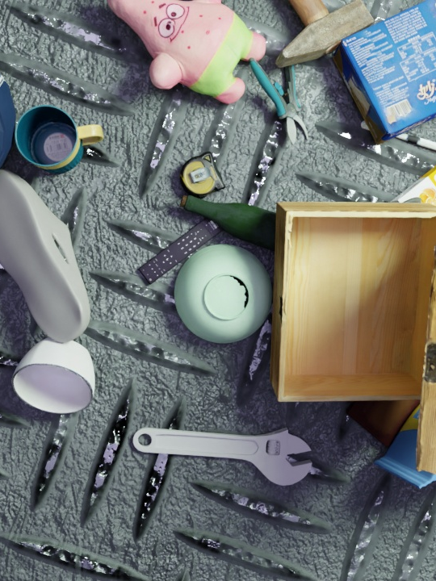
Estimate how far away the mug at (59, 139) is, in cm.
104.1
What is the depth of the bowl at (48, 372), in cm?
105.7
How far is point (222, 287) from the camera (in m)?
1.048
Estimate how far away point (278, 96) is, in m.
1.089
